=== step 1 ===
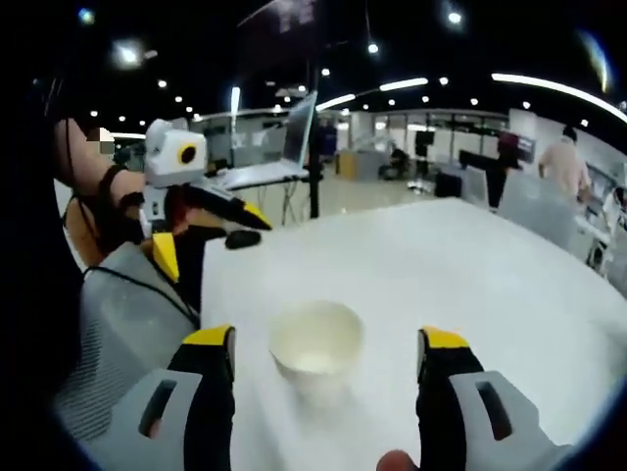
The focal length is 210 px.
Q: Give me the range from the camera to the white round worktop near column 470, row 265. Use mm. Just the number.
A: 410
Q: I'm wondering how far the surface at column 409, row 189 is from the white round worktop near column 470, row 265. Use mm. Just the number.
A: 4918
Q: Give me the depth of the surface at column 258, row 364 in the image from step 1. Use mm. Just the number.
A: 219
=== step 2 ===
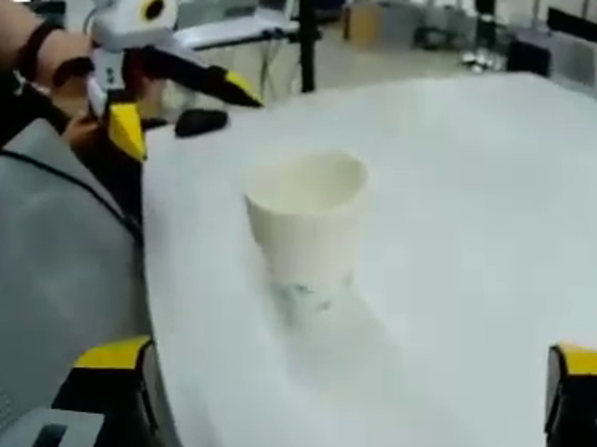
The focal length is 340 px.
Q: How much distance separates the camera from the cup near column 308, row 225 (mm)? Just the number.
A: 168
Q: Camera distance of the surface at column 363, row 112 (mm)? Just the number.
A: 581
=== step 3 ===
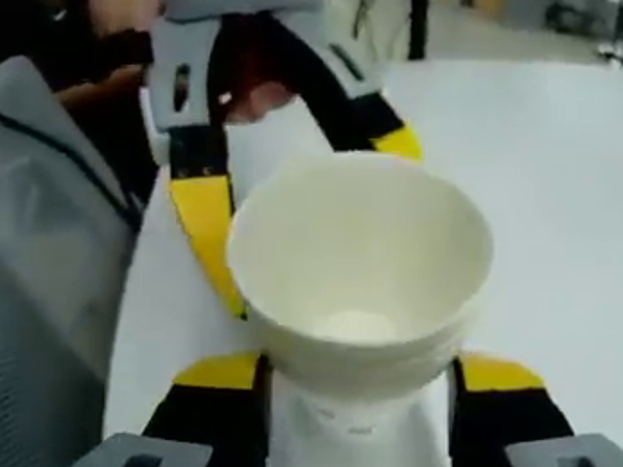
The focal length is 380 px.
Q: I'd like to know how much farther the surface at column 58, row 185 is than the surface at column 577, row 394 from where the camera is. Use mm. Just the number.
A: 69
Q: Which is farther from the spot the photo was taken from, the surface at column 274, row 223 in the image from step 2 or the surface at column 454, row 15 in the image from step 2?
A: surface at column 454, row 15 in the image from step 2
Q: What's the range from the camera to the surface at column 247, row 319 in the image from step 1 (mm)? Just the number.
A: 289
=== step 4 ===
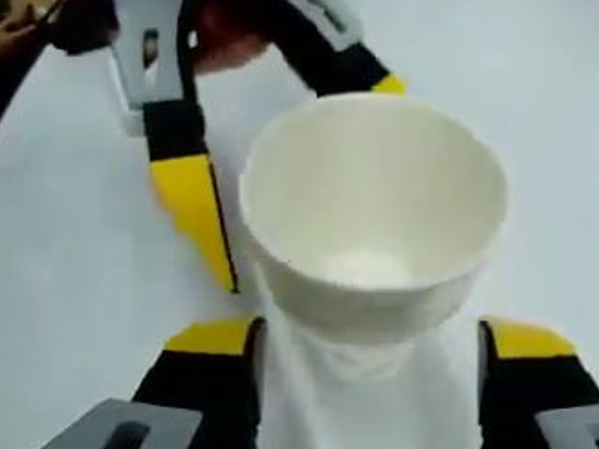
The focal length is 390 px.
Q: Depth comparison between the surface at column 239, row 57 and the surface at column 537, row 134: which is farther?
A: surface at column 537, row 134
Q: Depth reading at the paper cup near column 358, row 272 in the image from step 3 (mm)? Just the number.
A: 132
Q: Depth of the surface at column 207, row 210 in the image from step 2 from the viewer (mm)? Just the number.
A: 372
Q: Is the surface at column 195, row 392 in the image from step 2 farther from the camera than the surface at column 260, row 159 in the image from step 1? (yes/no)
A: No.
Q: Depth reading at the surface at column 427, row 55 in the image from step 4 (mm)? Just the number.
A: 379
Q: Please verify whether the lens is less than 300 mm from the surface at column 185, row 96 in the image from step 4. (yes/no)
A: Yes.
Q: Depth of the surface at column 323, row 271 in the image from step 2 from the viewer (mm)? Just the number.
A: 195
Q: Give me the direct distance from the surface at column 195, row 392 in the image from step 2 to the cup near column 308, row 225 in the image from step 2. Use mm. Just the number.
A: 145
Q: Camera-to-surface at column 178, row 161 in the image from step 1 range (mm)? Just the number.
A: 194
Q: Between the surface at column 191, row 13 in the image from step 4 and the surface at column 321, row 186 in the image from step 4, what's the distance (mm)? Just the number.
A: 107
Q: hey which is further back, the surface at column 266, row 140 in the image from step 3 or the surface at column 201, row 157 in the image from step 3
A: surface at column 266, row 140 in the image from step 3
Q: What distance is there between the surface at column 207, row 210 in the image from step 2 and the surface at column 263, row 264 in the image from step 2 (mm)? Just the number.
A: 112
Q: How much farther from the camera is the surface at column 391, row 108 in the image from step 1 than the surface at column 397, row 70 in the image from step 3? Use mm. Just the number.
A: 4534
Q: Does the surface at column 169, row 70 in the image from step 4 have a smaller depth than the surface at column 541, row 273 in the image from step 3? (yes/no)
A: Yes.
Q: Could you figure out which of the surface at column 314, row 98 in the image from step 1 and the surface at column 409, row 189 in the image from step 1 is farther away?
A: surface at column 409, row 189 in the image from step 1
